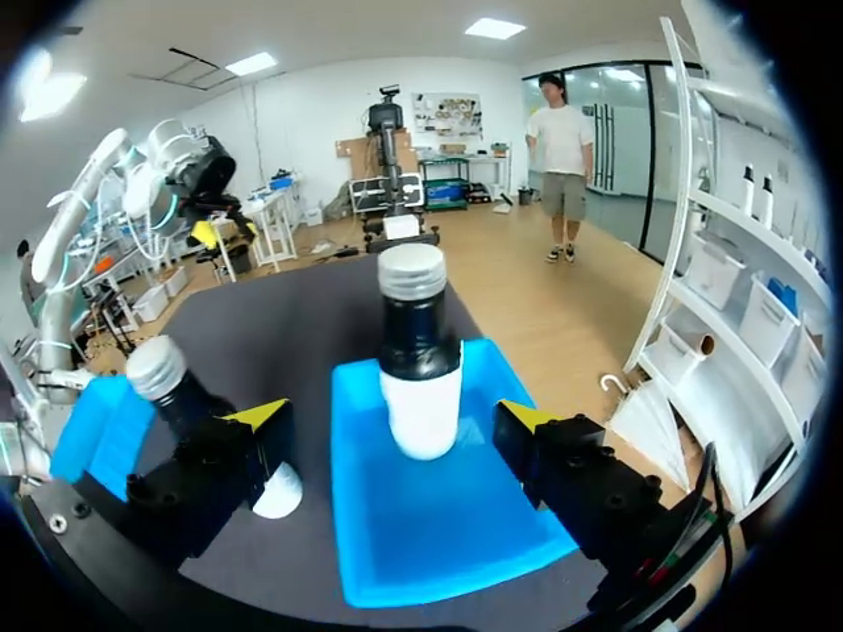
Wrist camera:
**The bottle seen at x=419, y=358 narrower than 3 in?**
Yes

**What displacement of the grey cap seen at x=411, y=269, in camera-frame left/right, up/down and forward/back, would make it coincide with the bottle seen at x=419, y=358? Give it in inches.**
0.2 in to the right, 2.1 in down and 1.0 in forward

